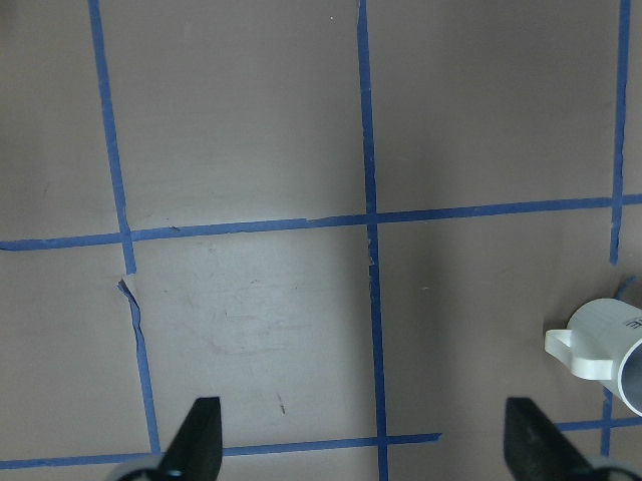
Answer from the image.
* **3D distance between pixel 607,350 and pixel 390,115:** 0.281 metres
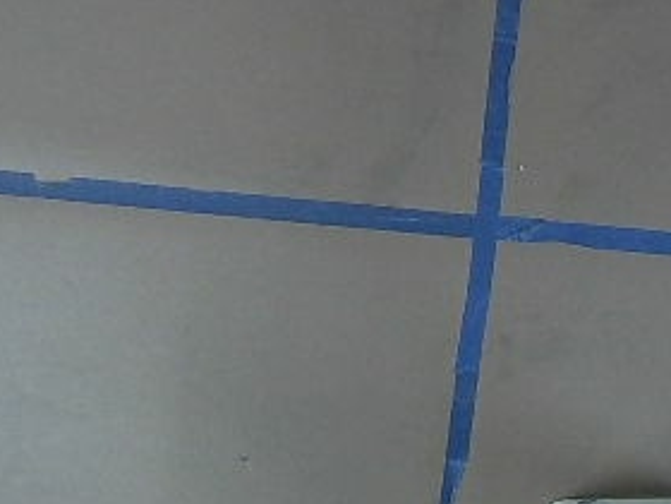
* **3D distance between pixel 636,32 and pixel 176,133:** 0.193 metres
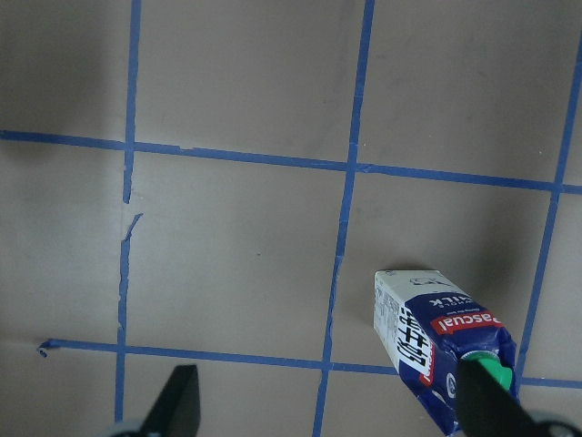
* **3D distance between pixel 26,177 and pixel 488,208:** 0.517 metres
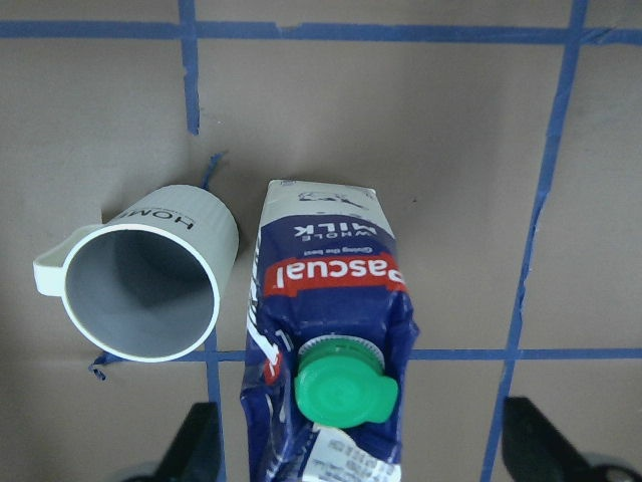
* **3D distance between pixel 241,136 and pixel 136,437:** 0.276 metres
